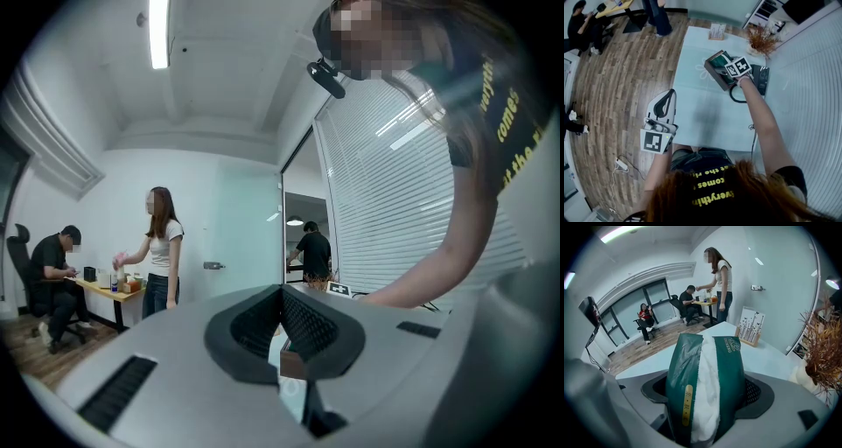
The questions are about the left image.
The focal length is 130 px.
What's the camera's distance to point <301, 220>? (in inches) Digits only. 154.7
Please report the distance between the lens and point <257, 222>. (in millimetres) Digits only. 1628
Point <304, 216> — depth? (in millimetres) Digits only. 3905
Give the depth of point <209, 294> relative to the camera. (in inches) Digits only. 49.7
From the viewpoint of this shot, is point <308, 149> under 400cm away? Yep.
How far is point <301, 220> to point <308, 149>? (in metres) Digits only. 2.098
